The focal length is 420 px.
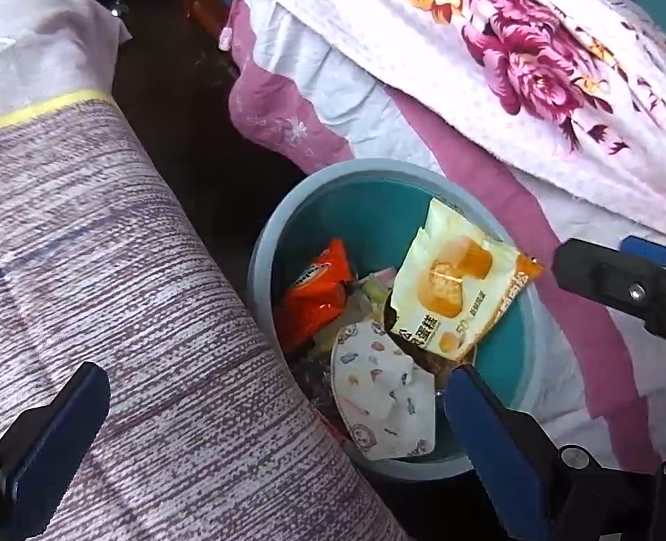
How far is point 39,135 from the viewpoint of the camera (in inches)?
6.75

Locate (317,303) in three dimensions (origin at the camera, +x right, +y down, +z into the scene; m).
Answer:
(-0.011, 0.023, 0.289)

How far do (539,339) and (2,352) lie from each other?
1.145 feet

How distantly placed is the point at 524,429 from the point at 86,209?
0.622 feet

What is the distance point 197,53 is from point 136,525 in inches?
44.23

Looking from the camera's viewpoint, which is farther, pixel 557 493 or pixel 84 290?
pixel 84 290

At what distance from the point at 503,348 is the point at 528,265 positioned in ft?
0.240

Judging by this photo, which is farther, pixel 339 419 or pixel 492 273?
pixel 492 273

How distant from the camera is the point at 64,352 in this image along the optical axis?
0.460 feet

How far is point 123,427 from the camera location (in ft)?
0.452

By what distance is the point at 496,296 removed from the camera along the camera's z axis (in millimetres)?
317

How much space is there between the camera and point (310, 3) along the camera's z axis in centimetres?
40.6

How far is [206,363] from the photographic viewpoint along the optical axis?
160mm

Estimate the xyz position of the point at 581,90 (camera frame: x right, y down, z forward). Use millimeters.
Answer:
(203, -137, 268)

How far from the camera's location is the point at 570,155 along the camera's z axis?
308 millimetres

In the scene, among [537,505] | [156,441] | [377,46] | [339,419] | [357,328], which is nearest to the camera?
[537,505]

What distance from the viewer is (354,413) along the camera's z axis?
9.39 inches

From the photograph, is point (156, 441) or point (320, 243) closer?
point (156, 441)

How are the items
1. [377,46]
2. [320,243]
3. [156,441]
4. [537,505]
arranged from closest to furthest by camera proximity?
1. [537,505]
2. [156,441]
3. [320,243]
4. [377,46]

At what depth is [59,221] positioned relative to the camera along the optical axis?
16.0 cm

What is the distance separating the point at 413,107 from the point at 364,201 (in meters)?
0.145

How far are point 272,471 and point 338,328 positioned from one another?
156 mm

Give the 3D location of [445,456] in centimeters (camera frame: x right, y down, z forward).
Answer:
(7.7, 12.2, 25.2)
